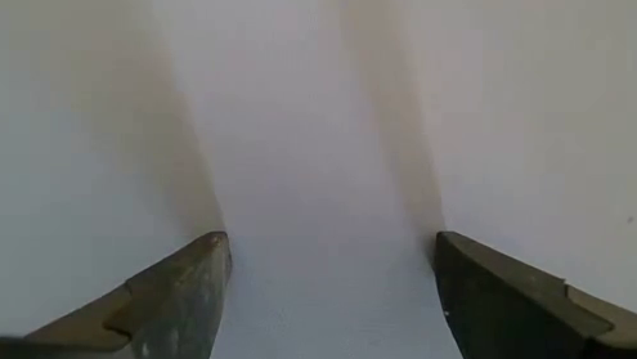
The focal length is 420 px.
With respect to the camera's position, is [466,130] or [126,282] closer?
[126,282]

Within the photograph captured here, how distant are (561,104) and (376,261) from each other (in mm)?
63

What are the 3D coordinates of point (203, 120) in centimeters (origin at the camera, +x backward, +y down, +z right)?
(-10.6, -1.5, -2.9)

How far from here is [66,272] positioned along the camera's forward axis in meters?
0.104

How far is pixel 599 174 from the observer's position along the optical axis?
11.1 centimetres

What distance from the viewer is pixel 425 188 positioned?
0.356 ft

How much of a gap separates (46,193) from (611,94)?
14.8 centimetres

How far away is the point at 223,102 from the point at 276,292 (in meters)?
0.051

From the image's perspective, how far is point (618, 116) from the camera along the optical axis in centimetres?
11.1

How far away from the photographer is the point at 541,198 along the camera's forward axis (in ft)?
0.360

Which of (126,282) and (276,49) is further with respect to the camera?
(276,49)

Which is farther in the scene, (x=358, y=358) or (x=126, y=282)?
(x=358, y=358)

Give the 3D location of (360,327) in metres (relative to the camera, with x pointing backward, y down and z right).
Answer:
(-0.107, 0.038, 0.011)

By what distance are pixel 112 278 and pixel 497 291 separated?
3.56 inches

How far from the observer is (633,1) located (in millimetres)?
111

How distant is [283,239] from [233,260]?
0.014 meters

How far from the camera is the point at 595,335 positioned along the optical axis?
0.060 metres

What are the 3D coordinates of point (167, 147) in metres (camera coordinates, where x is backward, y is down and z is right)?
(-0.106, -0.008, -0.039)

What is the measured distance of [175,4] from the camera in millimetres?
106

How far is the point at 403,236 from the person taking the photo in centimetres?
10.8

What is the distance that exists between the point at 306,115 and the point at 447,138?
1.44 inches
